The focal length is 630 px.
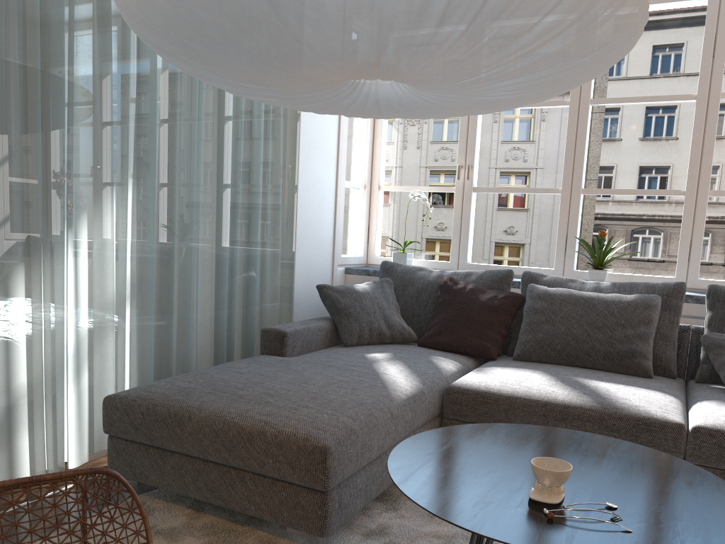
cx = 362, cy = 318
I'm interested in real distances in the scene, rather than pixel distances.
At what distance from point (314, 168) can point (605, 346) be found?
6.39 feet

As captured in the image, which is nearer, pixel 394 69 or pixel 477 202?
pixel 394 69

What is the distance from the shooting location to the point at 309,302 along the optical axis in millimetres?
3893

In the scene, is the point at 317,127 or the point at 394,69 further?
the point at 317,127

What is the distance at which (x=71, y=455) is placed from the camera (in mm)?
2432

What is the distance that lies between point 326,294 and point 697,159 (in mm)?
2233

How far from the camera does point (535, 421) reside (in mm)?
2560

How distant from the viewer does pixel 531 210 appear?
58.6 metres

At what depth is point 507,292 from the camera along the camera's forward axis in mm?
3395

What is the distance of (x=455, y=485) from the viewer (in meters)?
1.45

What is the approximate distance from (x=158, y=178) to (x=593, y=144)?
191 ft

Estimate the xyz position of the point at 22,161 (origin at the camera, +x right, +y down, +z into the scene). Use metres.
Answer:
(-1.16, -0.54, 2.13)

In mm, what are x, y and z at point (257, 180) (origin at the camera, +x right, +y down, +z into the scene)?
(-554, -731, 3297)

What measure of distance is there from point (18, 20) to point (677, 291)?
3034mm

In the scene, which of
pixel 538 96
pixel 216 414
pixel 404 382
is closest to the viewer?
pixel 538 96

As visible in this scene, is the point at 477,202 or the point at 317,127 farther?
the point at 477,202

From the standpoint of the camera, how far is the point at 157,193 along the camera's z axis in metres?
2.69

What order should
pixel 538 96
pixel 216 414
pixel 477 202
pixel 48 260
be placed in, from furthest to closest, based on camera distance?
pixel 477 202
pixel 48 260
pixel 216 414
pixel 538 96

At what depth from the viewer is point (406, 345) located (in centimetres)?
347

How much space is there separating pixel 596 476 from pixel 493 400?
109cm

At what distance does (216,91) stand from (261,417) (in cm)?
168

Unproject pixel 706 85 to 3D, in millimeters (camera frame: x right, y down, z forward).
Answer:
(1917, -1300, 3484)

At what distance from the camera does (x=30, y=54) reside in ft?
6.93
